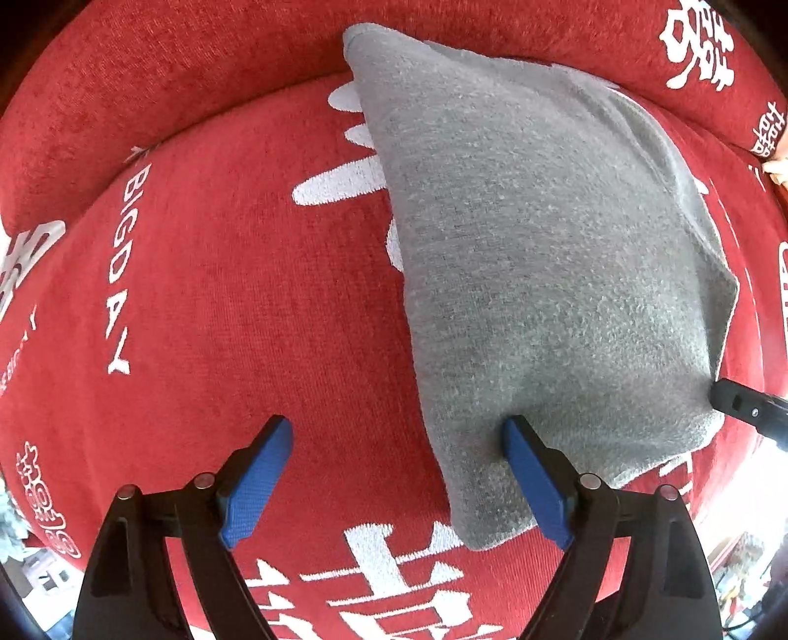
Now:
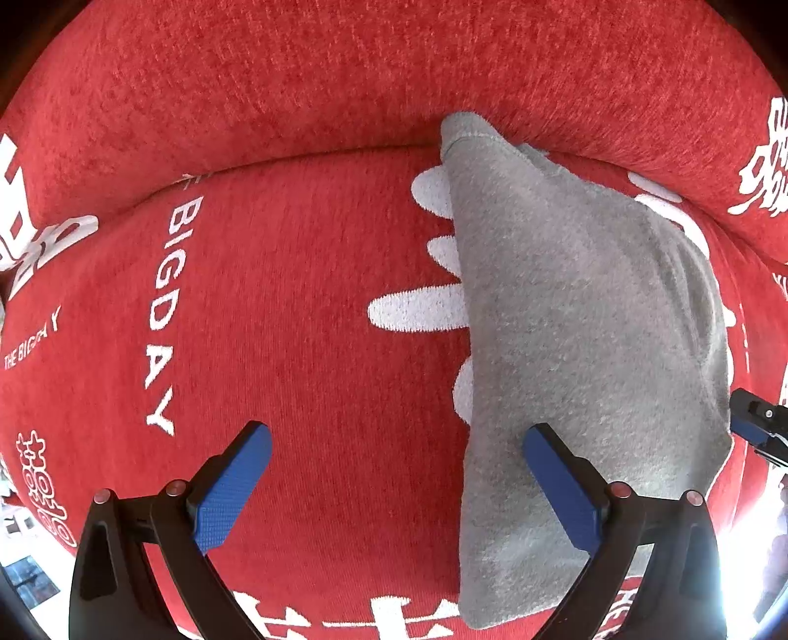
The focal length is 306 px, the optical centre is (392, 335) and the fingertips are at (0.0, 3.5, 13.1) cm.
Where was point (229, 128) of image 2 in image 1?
[163, 89]
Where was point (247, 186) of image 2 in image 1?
[187, 142]
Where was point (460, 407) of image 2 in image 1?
[396, 260]
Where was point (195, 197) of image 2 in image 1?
[145, 166]
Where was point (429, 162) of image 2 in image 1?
[343, 81]
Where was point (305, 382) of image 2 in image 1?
[235, 274]
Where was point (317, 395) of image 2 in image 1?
[247, 283]
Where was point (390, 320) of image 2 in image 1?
[313, 197]
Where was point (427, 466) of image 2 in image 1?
[368, 334]
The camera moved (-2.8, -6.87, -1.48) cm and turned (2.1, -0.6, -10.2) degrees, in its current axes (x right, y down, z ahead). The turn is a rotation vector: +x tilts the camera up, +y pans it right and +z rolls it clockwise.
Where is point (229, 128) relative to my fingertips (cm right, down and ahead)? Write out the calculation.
In image 1: (163, 89)
Lens distortion: too large to triangulate
Estimated depth: about 13.8 cm
Right of the camera: about -10.2 cm
Down from the camera: about -13.0 cm
Offset = (right, down, depth) - fingertips = (-10.2, -13.0, 13.8) - (0.0, 3.5, 13.1) = (-10.2, -16.5, 0.7) cm
Between the fingers? no
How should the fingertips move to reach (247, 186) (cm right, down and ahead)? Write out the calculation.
In image 1: (187, 142)
Lens distortion: too large to triangulate
Estimated depth: about 20.0 cm
Right of the camera: about -11.4 cm
Down from the camera: about -11.7 cm
Offset = (right, down, depth) - fingertips = (-11.4, -11.7, 20.0) - (0.0, 3.5, 13.1) = (-11.4, -15.2, 6.9) cm
Between the fingers? no
